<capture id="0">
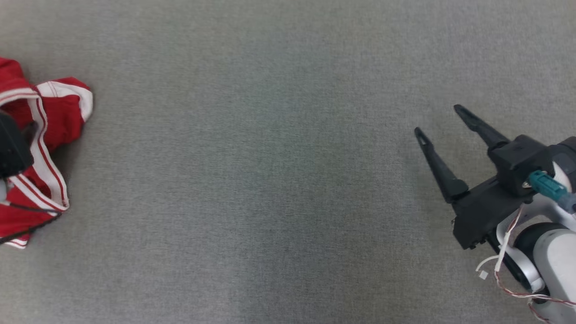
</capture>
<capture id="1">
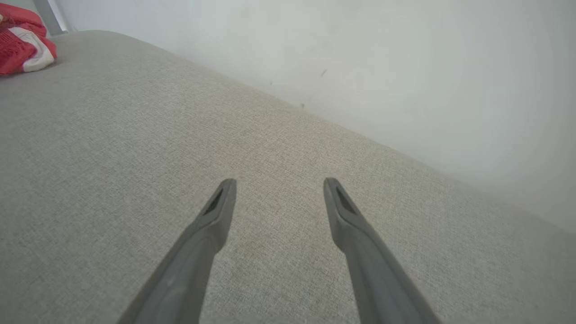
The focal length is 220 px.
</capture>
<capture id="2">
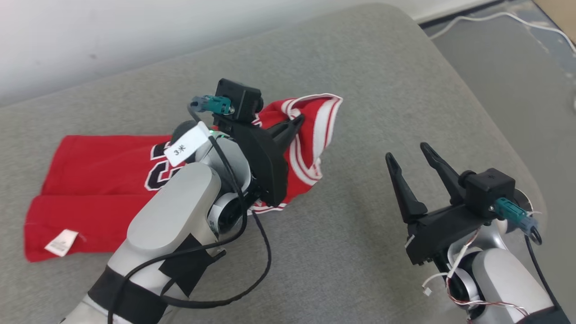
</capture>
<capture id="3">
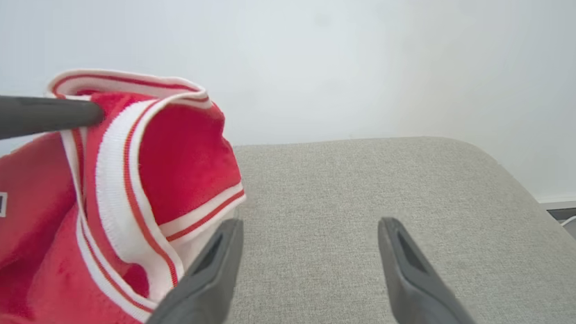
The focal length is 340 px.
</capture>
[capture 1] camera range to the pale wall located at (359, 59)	40 cm
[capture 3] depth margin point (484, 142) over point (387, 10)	12 cm
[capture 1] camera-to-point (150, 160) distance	21 cm
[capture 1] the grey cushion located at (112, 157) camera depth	20 cm
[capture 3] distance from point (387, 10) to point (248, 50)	22 cm
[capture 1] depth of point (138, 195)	18 cm
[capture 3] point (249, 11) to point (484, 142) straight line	49 cm
